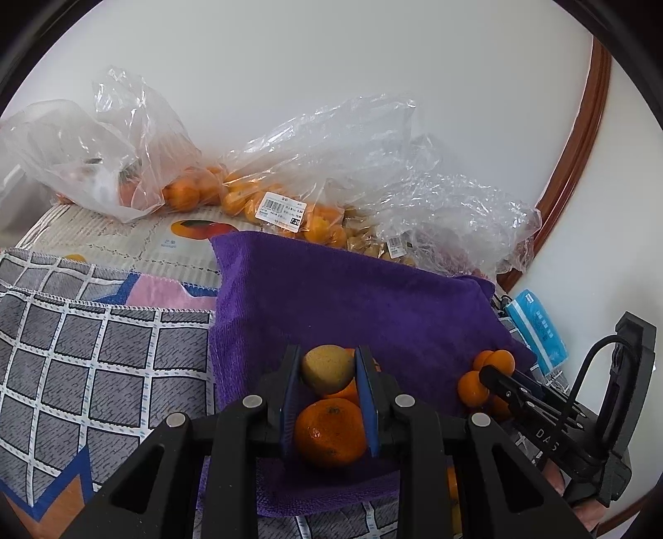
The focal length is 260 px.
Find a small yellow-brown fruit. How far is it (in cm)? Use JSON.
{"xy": [326, 370], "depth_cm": 10.6}
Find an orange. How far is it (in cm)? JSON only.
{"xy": [330, 431], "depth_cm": 11.1}
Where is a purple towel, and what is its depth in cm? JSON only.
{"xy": [352, 299], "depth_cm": 25.5}
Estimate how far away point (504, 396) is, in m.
0.154
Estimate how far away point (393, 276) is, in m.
0.283
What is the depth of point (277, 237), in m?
0.224
